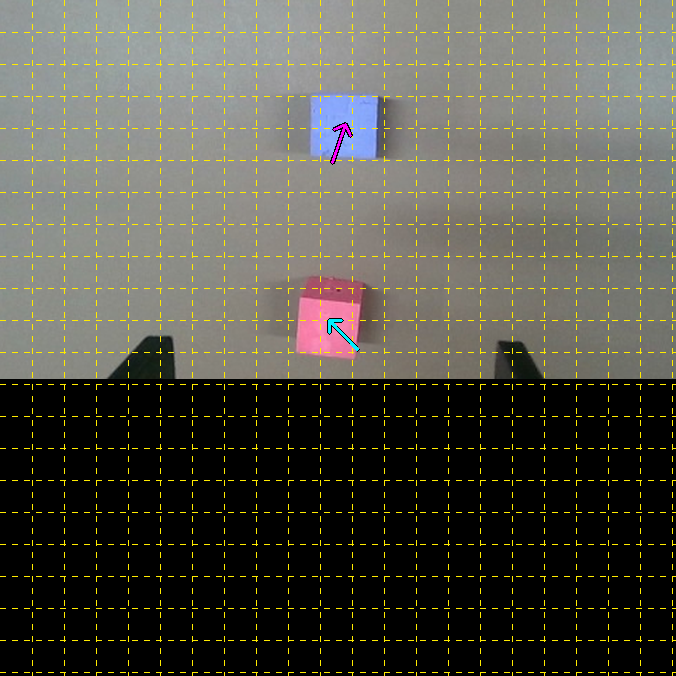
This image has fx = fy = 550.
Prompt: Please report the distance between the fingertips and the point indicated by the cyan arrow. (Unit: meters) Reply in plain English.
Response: The gap from the gripper tips to the point indicated by the cyan arrow is around 0.383 m.

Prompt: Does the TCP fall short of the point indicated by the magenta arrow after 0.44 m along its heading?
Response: No

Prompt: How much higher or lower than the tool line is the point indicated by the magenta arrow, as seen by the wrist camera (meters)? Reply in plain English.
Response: Looking through the wrist camera, the vertical separation between the gripper's forward line and the point indicated by the magenta arrow is 0.071 m up.

